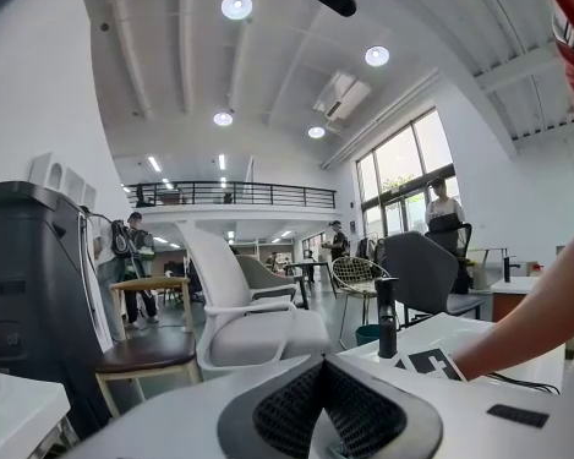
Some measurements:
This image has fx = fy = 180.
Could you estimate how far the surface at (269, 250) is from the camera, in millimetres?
~6685 mm

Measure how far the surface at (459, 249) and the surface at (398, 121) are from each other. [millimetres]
~4451 mm

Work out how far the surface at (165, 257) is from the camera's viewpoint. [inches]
~232.6 in

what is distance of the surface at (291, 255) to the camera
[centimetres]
~672.4 cm

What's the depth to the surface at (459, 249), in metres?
~1.221 m

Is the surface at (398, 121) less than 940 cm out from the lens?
Yes

